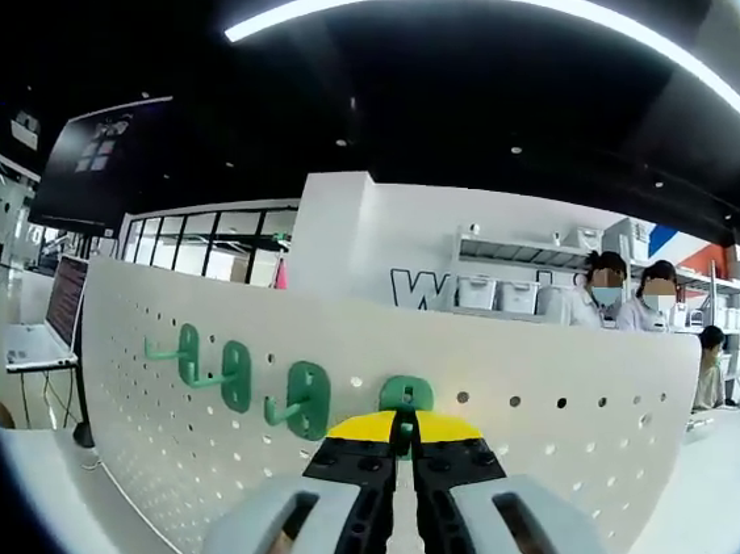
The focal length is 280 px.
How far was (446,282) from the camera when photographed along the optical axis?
2.596 metres

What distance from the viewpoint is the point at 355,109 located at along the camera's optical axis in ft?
7.081

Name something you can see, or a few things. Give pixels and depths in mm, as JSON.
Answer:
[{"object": "white pegboard", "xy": [555, 444], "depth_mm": 98}, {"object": "green hook", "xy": [406, 398], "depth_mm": 121}]

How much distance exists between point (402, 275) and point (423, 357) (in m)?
2.628

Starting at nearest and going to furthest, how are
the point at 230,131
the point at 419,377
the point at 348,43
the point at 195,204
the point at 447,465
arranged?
the point at 447,465 → the point at 419,377 → the point at 348,43 → the point at 230,131 → the point at 195,204

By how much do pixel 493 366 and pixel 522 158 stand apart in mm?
2705

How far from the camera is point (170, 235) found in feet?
14.669

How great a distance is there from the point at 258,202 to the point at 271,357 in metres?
4.181

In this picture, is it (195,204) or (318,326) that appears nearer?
(318,326)

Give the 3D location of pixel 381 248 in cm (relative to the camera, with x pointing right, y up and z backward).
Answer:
(12.0, 28.9, -283.8)

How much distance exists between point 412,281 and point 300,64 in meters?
2.220

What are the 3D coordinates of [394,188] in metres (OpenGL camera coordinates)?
(0.261, 0.971, -2.930)

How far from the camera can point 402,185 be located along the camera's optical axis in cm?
291.0

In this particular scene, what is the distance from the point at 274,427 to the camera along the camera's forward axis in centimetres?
13.8

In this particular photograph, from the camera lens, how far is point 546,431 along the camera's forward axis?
101mm

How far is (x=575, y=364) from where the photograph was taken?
0.103 meters

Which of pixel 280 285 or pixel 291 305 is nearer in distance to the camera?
pixel 291 305

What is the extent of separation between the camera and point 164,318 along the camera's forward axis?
7.02 inches
